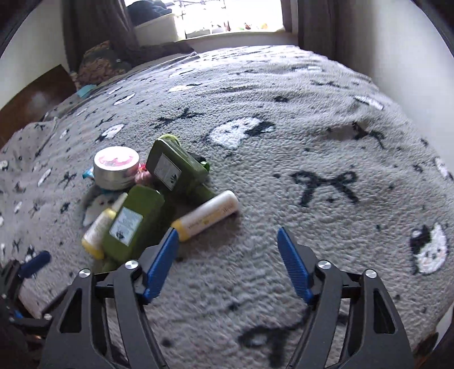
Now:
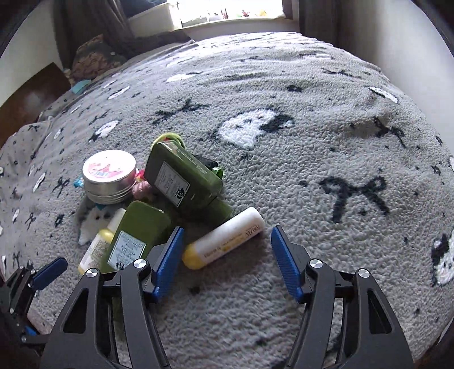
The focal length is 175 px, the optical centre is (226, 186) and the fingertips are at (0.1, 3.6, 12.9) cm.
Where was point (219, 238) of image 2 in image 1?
[201, 213]
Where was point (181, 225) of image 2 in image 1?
[173, 204]
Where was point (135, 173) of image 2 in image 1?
[138, 166]
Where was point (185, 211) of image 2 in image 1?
[177, 194]
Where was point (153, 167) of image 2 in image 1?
[153, 159]
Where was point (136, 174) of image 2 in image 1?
[139, 167]
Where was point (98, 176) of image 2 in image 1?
[107, 165]
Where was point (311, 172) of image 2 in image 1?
[284, 167]
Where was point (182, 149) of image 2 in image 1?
[178, 146]
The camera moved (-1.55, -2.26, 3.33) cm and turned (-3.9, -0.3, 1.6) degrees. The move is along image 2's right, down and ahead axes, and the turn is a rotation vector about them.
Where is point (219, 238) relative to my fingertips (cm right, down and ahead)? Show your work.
Same point in image 1: (201, 213)
Lens distortion: small
With the camera's turn undone = (201, 213) rotated by (3.9, 0.3, -1.6) degrees = (203, 202)
Disparity in y = 202 - 238 = -36 px
Pixels from centre = 202 - 186 = 16 px
Depth = (focal length × move down - pixels from centre × move ahead) / disparity = (175 × (-2.26) - 16 × 3.33) / (-36) = (-395.5 - 53.28) / (-36) = -448.78 / (-36) = 12.5 cm
Right of the camera ≈ -0.4 cm
Down from the camera ≈ 3.8 cm
Offset = (right, down, depth) - fingertips = (-0.4, 3.8, 12.5) - (0.1, 3.6, 12.9) = (-0.5, 0.2, -0.4) cm
Between the fingers? yes
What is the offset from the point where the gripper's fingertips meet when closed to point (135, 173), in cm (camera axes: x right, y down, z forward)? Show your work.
Same point in image 1: (138, 166)
Lens distortion: noticeable, but triangulation still works here
With the camera's turn undone = (138, 166) rotated by (3.9, 0.3, -1.6) degrees = (138, 156)
Disparity in y = 156 - 173 = -17 px
Pixels from centre = 156 - 186 = -30 px
Depth = (focal length × move down - pixels from centre × move ahead) / disparity = (175 × (-2.26) - (-30) × 3.33) / (-17) = (-395.5 - (-99.9)) / (-17) = -295.6 / (-17) = 17.4 cm
Right of the camera ≈ -9.9 cm
Down from the camera ≈ -1.5 cm
Offset = (right, down, depth) - fingertips = (-9.9, -1.5, 17.4) - (0.1, 3.6, 12.9) = (-10.0, -5.1, 4.5) cm
Between the fingers? no
